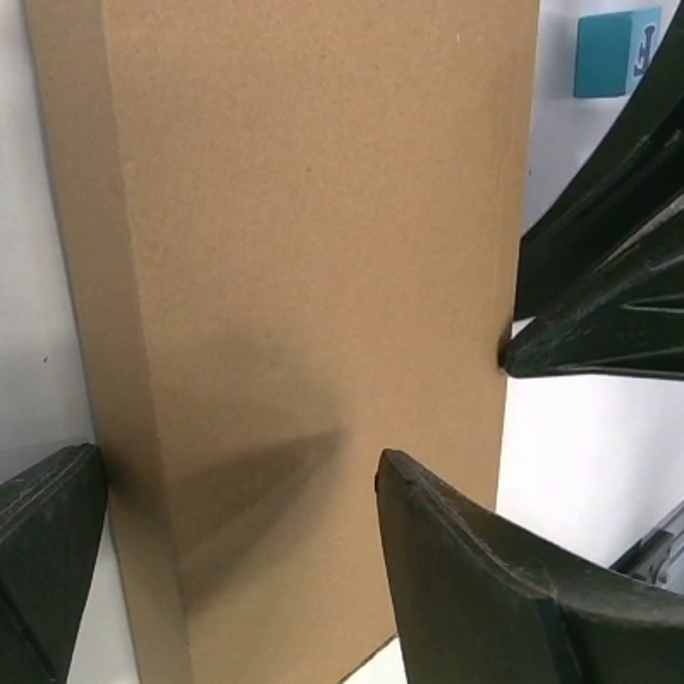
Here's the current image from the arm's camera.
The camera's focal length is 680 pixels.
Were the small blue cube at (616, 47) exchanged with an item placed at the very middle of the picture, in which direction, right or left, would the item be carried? right
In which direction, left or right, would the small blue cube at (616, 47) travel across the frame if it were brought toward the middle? left
